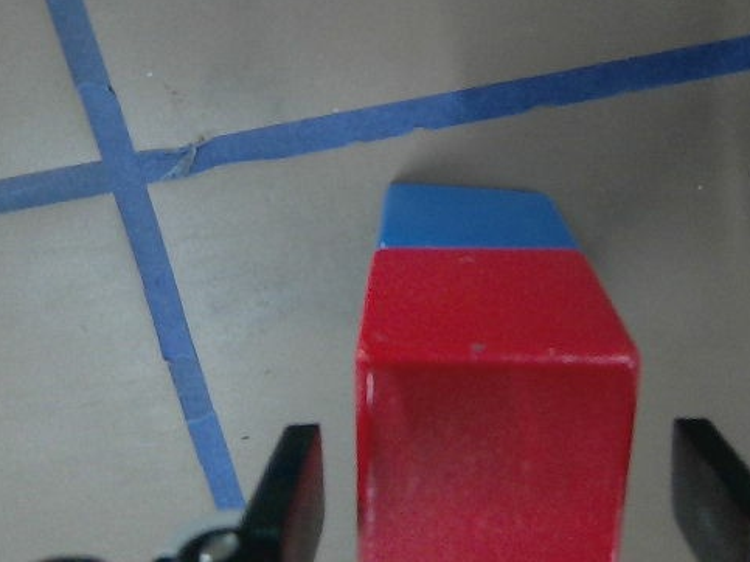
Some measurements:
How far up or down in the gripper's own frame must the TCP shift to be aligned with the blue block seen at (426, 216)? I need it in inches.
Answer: up: 1.9 inches
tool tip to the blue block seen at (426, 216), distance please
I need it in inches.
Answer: 2.3 inches
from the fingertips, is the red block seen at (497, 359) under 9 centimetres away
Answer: yes
